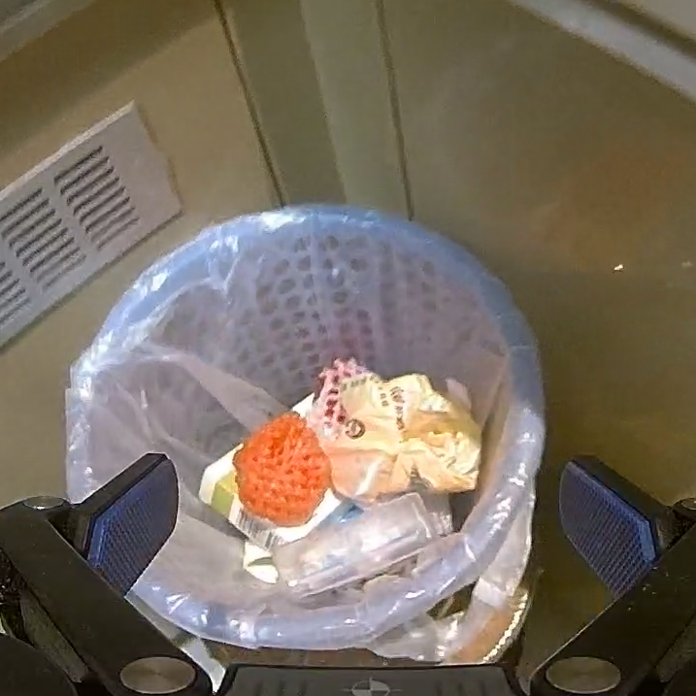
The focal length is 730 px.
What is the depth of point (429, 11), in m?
0.284
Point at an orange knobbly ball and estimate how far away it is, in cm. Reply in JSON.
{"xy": [281, 466], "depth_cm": 40.3}
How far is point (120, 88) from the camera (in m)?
0.328
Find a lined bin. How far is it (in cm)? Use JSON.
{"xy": [497, 319], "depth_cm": 36.4}
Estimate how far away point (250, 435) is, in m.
0.423
